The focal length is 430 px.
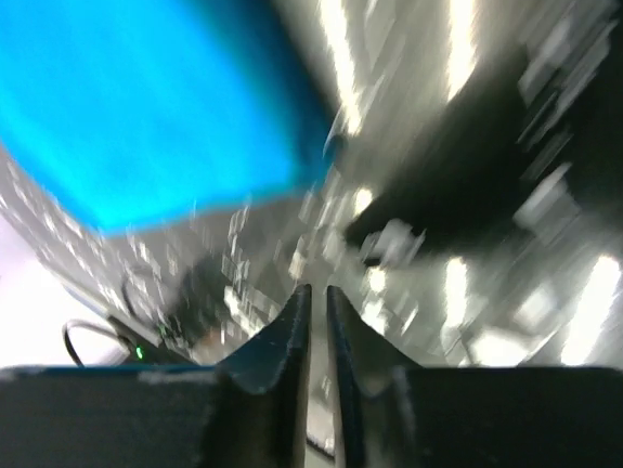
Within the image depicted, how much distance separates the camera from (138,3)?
0.329 feet

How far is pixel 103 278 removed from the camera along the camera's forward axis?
46.6 centimetres

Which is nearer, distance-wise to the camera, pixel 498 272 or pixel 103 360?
pixel 498 272

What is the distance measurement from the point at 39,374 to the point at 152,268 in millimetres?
291

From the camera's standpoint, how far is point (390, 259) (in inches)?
5.15

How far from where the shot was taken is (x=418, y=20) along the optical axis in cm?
7.8

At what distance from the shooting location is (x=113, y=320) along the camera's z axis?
62.6 centimetres

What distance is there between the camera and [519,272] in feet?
0.336

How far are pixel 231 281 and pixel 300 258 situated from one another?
7.6cm

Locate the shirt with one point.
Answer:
(134,105)

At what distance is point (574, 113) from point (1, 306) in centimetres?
84.8

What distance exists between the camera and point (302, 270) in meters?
0.171

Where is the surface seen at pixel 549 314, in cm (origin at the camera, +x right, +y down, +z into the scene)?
(6.1, 2.1, 10.5)

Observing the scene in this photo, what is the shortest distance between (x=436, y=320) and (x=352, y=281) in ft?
0.106

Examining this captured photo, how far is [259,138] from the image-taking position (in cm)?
11.0

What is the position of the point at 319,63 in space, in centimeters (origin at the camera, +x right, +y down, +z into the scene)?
(0.2, -4.0, 9.9)

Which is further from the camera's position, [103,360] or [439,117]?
[103,360]
